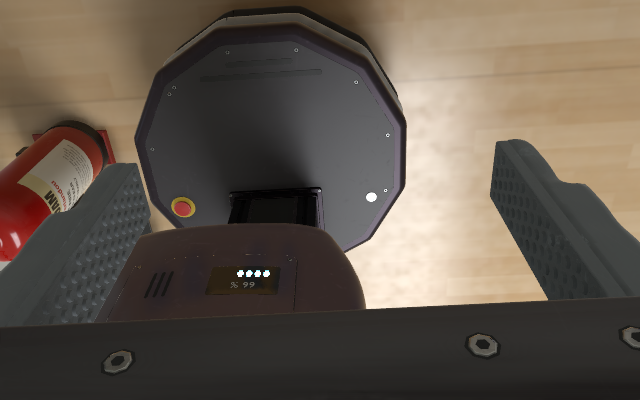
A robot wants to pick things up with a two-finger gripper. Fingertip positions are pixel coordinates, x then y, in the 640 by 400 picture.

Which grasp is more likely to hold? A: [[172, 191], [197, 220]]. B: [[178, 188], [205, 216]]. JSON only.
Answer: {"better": "A", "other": "slips"}

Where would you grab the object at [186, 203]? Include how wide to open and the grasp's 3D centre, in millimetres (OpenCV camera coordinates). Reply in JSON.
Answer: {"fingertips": [[168, 202], [196, 213]], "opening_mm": 59, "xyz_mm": [-273, 16, 1017]}

